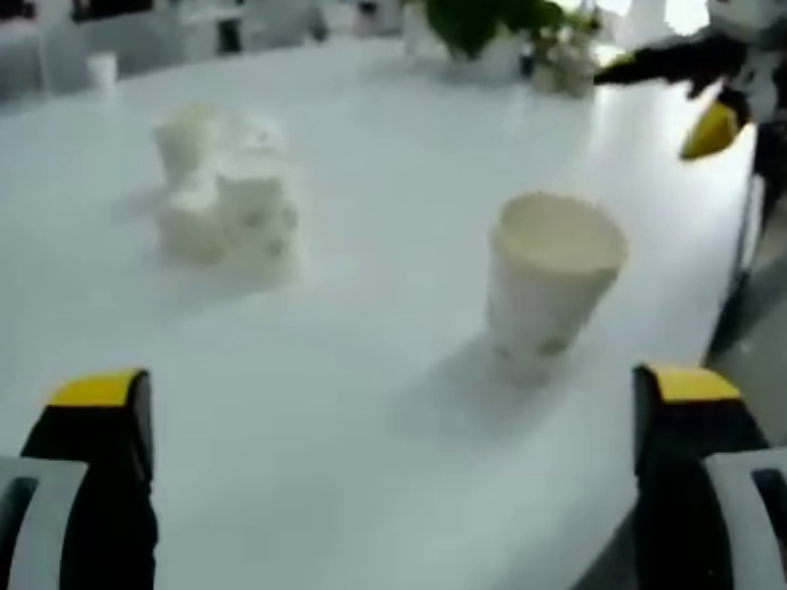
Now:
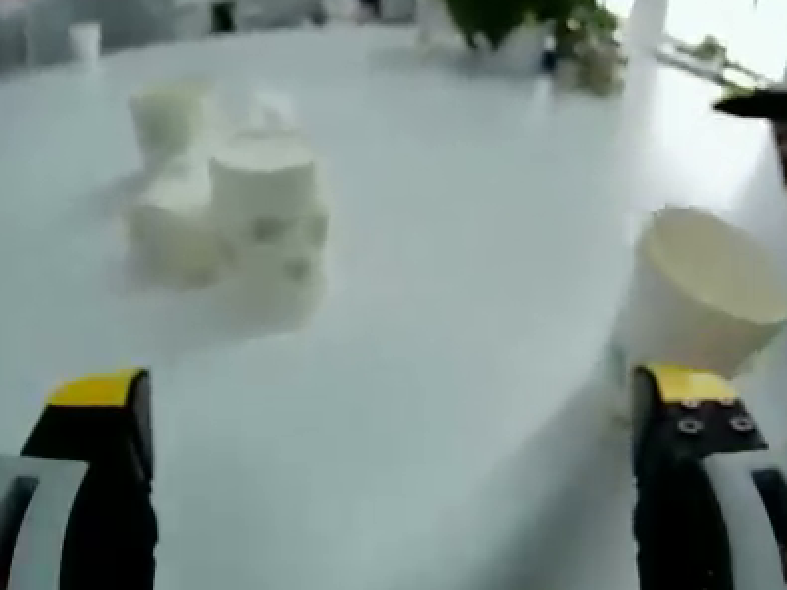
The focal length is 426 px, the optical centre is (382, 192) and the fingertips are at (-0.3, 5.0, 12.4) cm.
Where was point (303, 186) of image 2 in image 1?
[278, 189]
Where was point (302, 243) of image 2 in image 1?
[279, 229]
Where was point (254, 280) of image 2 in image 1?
[246, 257]
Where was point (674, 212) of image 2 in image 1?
[527, 197]
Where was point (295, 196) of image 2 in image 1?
[273, 196]
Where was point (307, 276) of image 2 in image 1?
[283, 252]
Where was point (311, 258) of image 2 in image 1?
[286, 239]
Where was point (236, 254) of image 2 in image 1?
[234, 239]
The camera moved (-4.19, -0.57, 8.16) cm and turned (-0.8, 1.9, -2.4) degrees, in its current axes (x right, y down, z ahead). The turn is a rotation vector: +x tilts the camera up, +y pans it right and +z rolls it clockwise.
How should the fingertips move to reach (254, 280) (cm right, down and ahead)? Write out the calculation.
Match in image 1: (246, 257)
Lens distortion: small
With the camera's turn undone = (246, 257) rotated by (0.8, -1.9, 2.4) degrees = (228, 246)
Disparity in y = 246 − 280 = -34 px
Pixels from centre = 246 − 192 = 54 px
Depth = (focal length × move down − pixels from centre × move ahead) ÷ disparity = (426 × (-0.57) − 54 × 8.16) ÷ (-34) = (-242.82 − 440.64) ÷ (-34) = -683.46 ÷ (-34) = 20.1 cm
Right of the camera ≈ -6.3 cm
Down from the camera ≈ 4.3 cm
From the fingertips = (right, down, depth) − fingertips = (-6.3, 4.3, 20.1) − (-0.3, 5.0, 12.4) = (-6.0, -0.7, 7.7) cm
Would the fingertips close on that exact spot? no
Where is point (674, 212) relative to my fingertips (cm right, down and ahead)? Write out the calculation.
Match in image 1: (527, 197)
Lens distortion: too large to triangulate
Depth ≈ 14.9 cm
Right of the camera ≈ 12.4 cm
Down from the camera ≈ 0.9 cm
From the fingertips = (right, down, depth) − fingertips = (12.4, 0.9, 14.9) − (-0.3, 5.0, 12.4) = (12.7, -4.1, 2.5) cm
Would the fingertips close on that exact spot? no
